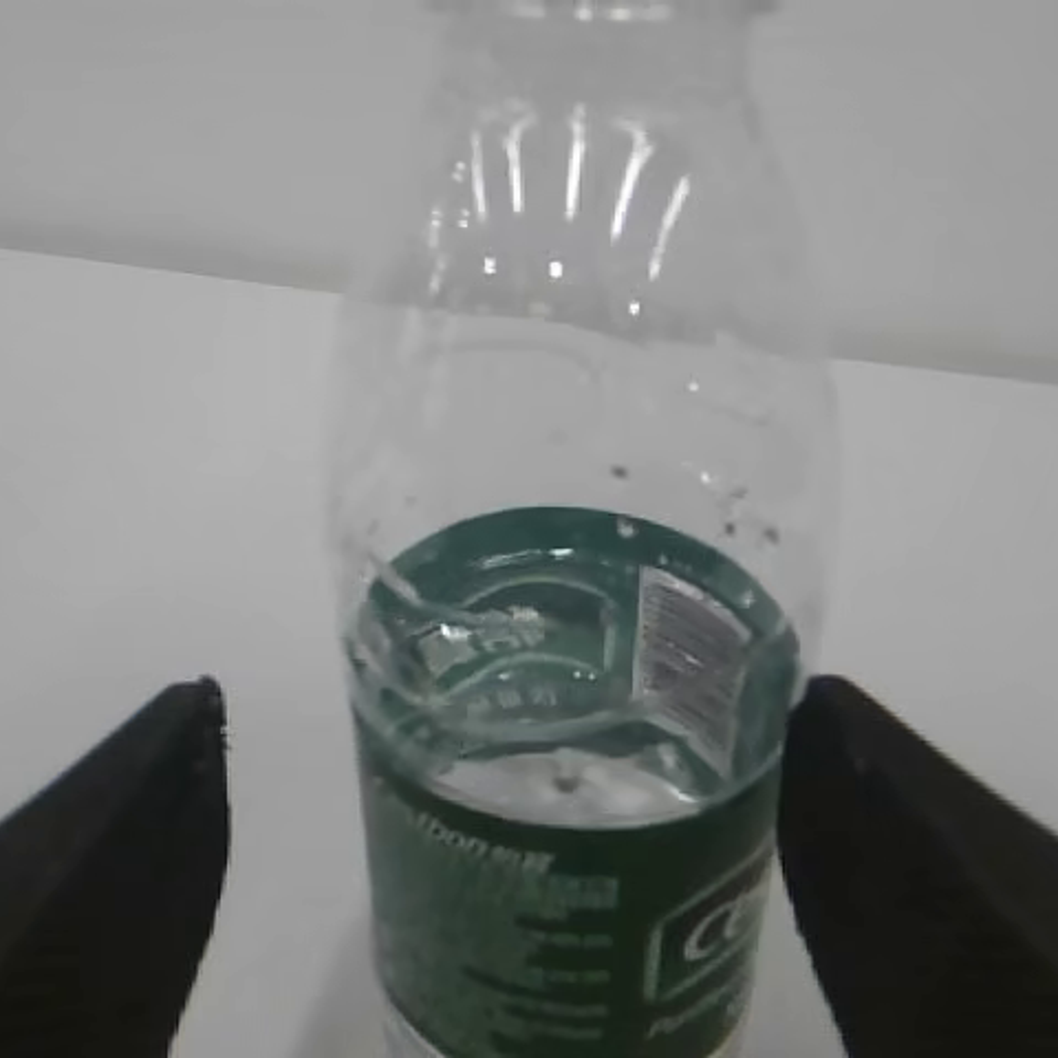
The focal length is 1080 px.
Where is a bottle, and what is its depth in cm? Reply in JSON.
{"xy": [583, 424], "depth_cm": 33.9}
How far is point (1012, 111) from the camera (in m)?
0.340
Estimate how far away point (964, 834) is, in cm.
8.3
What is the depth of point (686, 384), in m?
0.362
